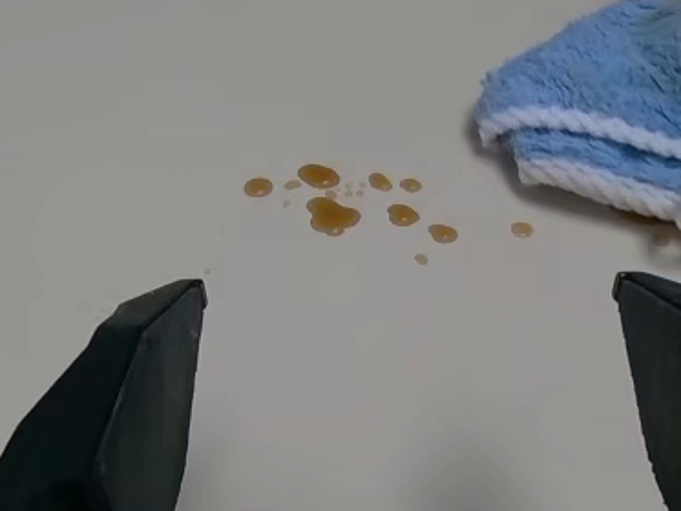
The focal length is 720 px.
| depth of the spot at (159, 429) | 10.1 centimeters |
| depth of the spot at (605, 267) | 25.8 centimeters |
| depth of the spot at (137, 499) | 8.9 centimeters |
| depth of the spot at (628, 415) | 21.5 centimeters |
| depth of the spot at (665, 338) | 10.7 centimeters |
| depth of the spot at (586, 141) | 27.6 centimeters |
